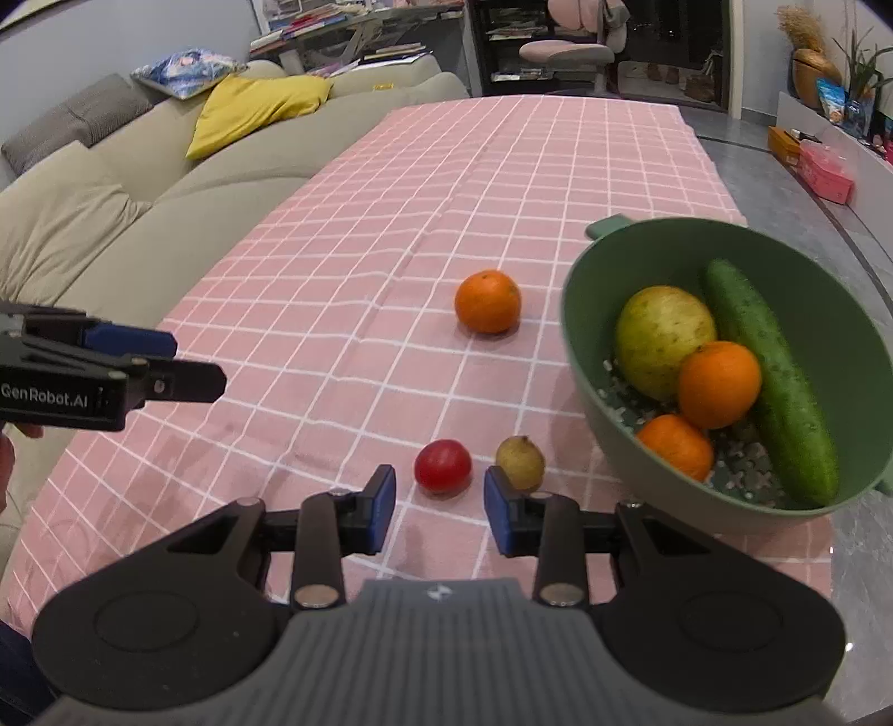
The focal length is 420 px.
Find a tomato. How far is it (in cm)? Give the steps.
Pixel: (442, 465)
Endpoints: (413, 468), (472, 468)
Size in pixels = 472 - 413 = 59 px
Actual size ~ 3.1 cm
Distance from the camera = focal length * actual size / size in pixels = 420 * 3.1 / 59 = 22.1 cm
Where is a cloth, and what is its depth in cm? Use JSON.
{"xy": [346, 234], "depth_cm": 44.8}
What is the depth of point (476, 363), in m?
0.28
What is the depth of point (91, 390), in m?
0.10
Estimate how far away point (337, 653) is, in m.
0.04
